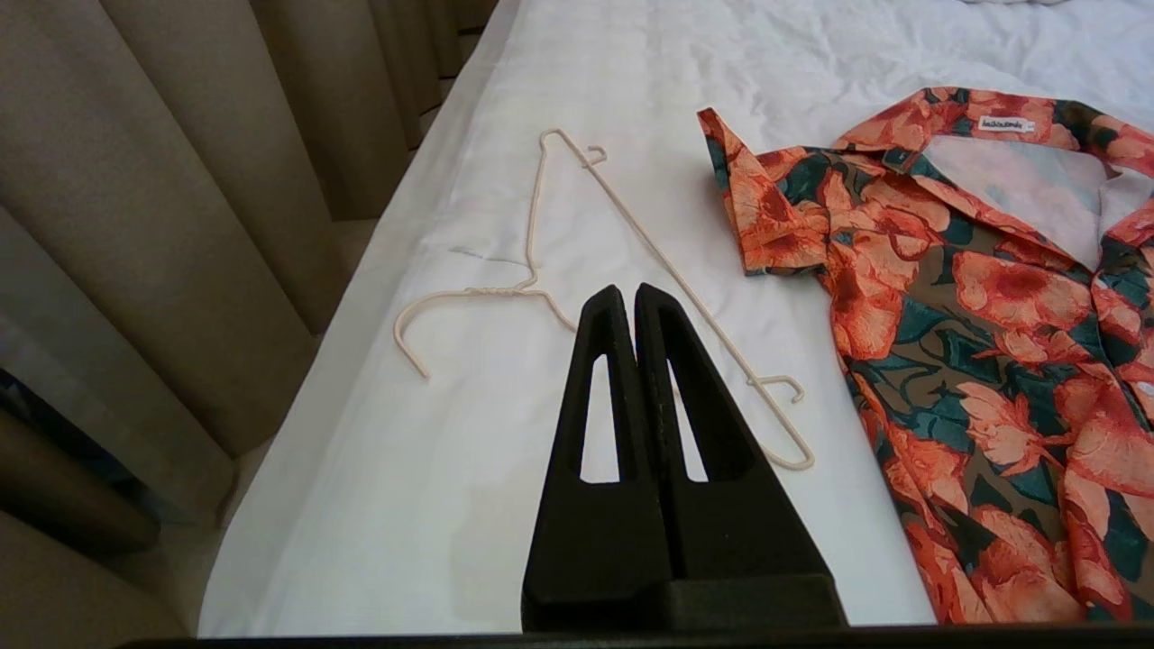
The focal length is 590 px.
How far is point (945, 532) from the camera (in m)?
0.326
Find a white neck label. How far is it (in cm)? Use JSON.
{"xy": [1012, 124], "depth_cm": 62.6}
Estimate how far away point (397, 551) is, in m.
0.295
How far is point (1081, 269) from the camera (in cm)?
48.4
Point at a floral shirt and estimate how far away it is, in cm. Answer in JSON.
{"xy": [995, 334], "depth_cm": 43.7}
